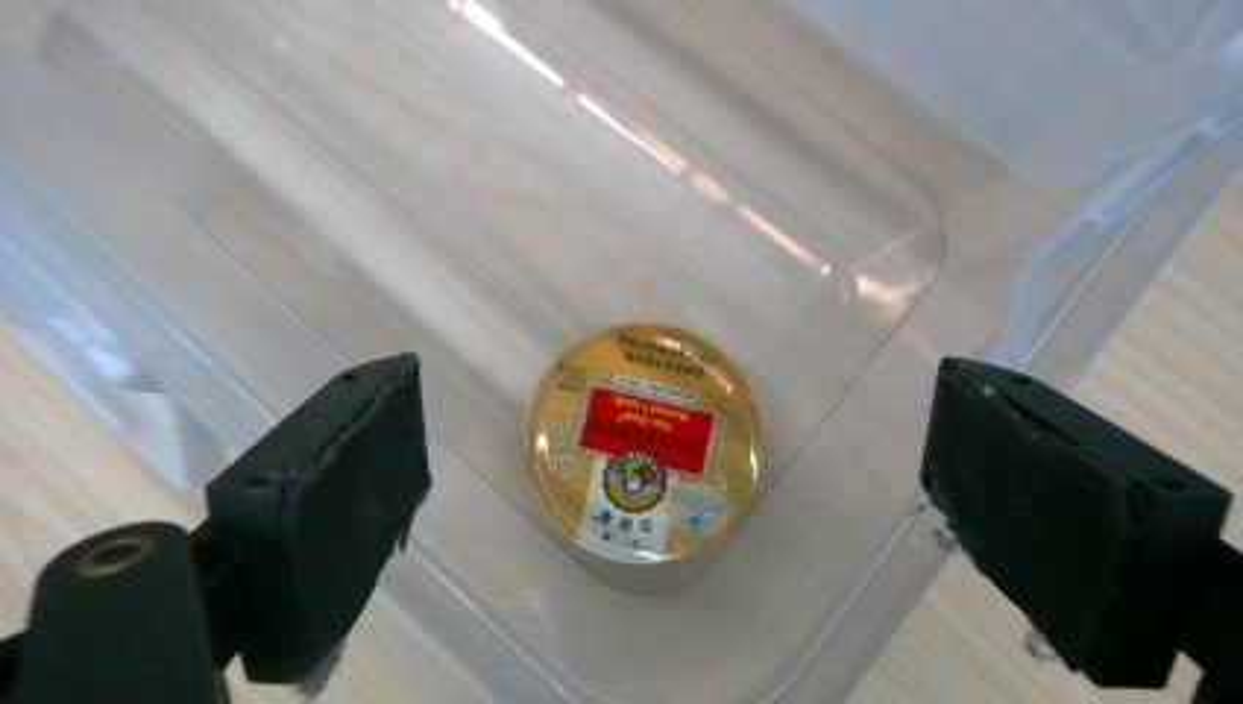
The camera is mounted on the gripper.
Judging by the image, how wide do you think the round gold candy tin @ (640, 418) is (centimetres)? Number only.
6.6
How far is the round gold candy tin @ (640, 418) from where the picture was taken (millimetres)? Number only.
182
